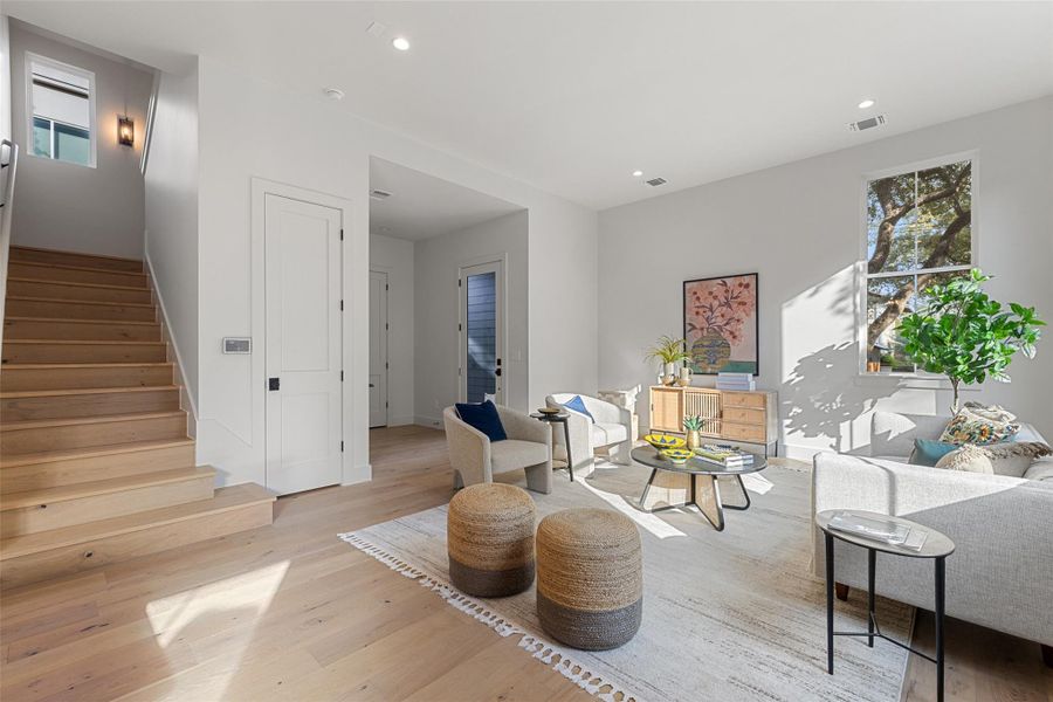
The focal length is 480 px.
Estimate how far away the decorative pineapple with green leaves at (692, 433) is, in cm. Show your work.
Opposite edges: (693, 414), (693, 450)
Actual size ≈ 27.1 cm
Apparent size = 450 - 414 = 36 px
Distance from the camera = focal length * actual size / apparent size = 480 * 27.1 / 36 = 361.3 cm
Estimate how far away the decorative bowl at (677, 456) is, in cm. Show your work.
Opposite edges: (659, 454), (694, 453)
Actual size ≈ 24.8 cm
Apparent size = sqrt((694 - 659)^2 + (454 - 453)^2) = 35 px
Distance from the camera = focal length * actual size / apparent size = 480 * 24.8 / 35 = 340.1 cm
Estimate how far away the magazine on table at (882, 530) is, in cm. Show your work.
Opposite edges: (828, 516), (925, 539)
Actual size ≈ 35.3 cm
Apparent size = sqrt((925 - 828)^2 + (539 - 516)^2) = 100 px
Distance from the camera = focal length * actual size / apparent size = 480 * 35.3 / 100 = 169.4 cm
